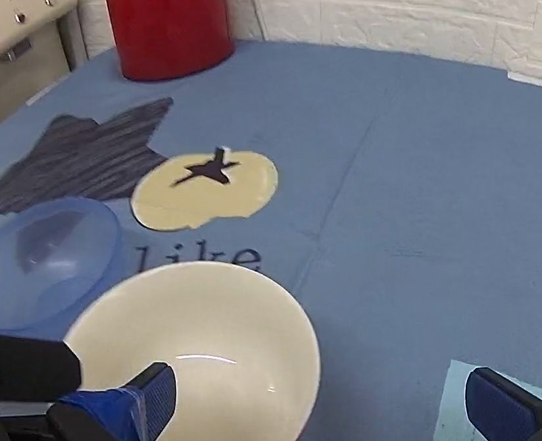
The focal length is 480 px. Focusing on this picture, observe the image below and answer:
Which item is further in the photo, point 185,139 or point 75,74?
point 75,74

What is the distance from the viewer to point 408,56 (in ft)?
1.67

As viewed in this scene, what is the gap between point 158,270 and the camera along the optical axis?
0.22 m

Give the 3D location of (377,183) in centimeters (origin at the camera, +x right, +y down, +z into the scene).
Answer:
(7.5, -2.7, 34.1)

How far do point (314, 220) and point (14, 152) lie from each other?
32.5 cm

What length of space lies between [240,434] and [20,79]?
0.65 meters

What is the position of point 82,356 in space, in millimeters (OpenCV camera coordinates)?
(-82, 57, 195)

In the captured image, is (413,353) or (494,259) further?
(494,259)

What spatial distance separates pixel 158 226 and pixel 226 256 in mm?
60

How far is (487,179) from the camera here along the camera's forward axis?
0.33 meters

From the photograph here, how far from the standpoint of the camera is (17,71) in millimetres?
635

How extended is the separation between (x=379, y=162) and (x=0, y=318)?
0.28m

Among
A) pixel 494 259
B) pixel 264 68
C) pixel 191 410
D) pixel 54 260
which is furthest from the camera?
pixel 264 68

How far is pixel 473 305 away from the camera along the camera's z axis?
0.25 metres

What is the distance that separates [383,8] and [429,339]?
1.304ft

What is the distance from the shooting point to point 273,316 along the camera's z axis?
20.1cm

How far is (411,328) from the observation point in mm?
245

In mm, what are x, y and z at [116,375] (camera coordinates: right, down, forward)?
(-71, 69, 208)

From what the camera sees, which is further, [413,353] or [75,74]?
[75,74]

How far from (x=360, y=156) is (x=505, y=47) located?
9.89 inches

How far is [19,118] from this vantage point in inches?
20.06

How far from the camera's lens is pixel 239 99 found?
1.520 ft

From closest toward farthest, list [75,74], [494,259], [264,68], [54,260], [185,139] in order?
[494,259]
[54,260]
[185,139]
[264,68]
[75,74]
